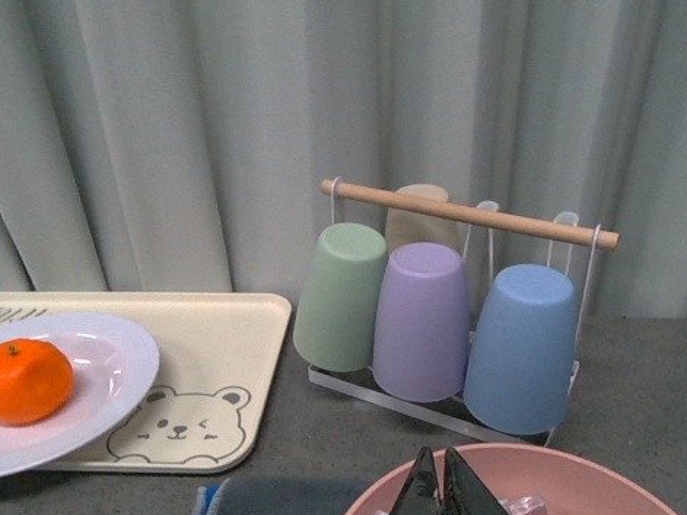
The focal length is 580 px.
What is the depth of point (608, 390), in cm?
55.5
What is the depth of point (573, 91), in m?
0.56
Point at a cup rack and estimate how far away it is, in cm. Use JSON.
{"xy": [448, 413], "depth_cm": 51.1}
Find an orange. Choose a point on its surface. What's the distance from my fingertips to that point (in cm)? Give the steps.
Where the fingertips would meet: pixel (421, 463), depth ≈ 10.0 cm
Orange: pixel (22, 377), depth ≈ 47.9 cm
Ahead = object depth - fingertip depth = 47.9 - 10.0 = 37.9 cm
Right of the fingertips ≈ -30.1 cm
Down from the fingertips ≈ 1.4 cm
Total distance = sqrt(ahead^2 + right^2 + down^2) = sqrt(37.9^2 + (-30.1)^2 + 1.4^2) = 48.4 cm
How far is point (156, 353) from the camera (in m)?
0.54
